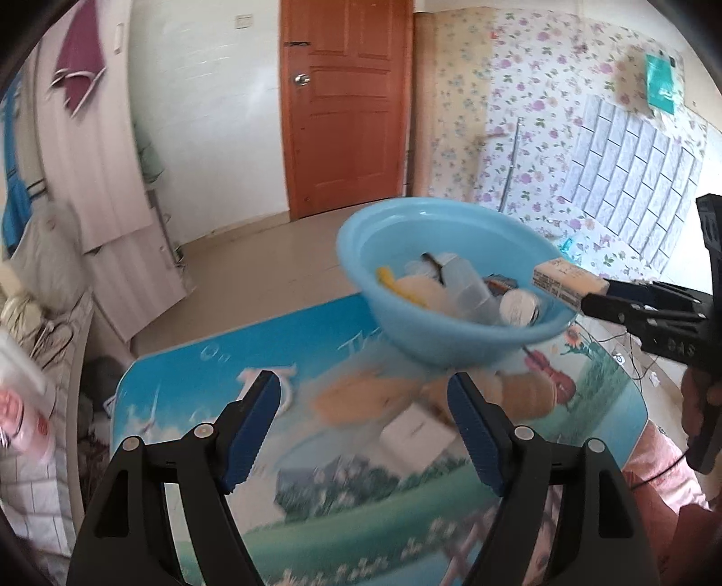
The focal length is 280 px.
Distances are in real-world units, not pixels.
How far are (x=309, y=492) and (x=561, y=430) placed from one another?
0.741 feet

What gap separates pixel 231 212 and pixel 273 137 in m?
0.480

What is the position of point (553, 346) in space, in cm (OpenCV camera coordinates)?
(22.4, 5.2, 26.8)

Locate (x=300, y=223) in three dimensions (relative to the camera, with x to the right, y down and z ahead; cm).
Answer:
(-37.8, -47.3, 159.6)

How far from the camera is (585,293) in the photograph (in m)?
0.157

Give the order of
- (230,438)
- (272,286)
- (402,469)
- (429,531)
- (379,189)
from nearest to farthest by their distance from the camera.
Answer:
(230,438) < (429,531) < (402,469) < (272,286) < (379,189)

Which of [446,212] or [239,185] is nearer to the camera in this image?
[446,212]

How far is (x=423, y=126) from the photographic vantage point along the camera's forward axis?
148.7 centimetres

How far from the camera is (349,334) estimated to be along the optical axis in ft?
0.934

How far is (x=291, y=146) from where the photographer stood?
52.05 inches

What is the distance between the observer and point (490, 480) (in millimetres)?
61

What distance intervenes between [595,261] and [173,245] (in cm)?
208.3

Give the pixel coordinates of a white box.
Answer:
[417, 435]

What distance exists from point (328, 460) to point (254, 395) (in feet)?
0.433

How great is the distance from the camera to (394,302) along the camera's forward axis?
7.14 inches

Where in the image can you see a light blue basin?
(361, 244)

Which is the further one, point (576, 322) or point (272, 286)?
point (272, 286)

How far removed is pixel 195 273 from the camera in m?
1.224

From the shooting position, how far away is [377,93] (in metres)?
1.341
